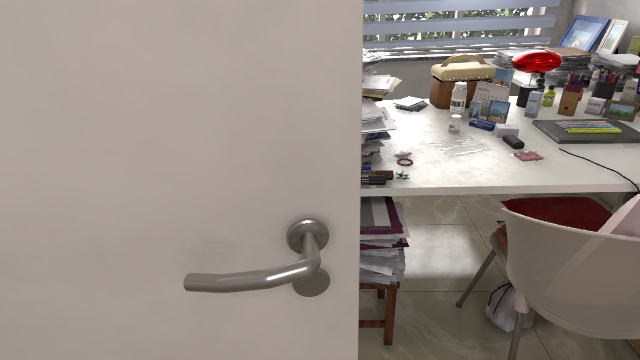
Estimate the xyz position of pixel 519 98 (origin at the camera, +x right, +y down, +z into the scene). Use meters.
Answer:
(0.990, -0.404, 1.767)

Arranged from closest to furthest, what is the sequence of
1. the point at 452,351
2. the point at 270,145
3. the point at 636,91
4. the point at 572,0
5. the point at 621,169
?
the point at 270,145
the point at 621,169
the point at 452,351
the point at 636,91
the point at 572,0

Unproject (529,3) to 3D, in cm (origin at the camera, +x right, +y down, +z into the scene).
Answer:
(152.9, -128.8, 259.8)

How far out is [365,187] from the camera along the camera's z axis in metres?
1.160

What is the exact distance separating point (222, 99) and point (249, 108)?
2.7 centimetres

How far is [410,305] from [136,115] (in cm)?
158.8

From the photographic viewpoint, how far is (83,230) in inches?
15.82

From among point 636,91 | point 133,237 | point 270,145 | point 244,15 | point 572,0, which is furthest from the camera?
point 572,0

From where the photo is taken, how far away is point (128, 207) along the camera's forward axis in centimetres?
39.6

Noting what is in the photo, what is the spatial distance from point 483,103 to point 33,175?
1734 millimetres

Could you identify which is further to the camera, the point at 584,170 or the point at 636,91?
the point at 636,91

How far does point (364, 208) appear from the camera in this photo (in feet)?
4.369

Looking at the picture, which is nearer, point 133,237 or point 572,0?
point 133,237

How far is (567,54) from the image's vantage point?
1992 millimetres

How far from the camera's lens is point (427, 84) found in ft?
9.720

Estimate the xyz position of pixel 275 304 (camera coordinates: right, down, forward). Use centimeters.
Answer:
(-6.2, 17.4, 49.9)

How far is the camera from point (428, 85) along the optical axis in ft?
9.732

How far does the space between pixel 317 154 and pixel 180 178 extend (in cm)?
15.2

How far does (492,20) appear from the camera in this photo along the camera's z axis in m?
2.659

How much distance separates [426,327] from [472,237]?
73.7 cm

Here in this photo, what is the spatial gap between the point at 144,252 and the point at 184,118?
18.1 cm

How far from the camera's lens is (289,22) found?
32.8cm
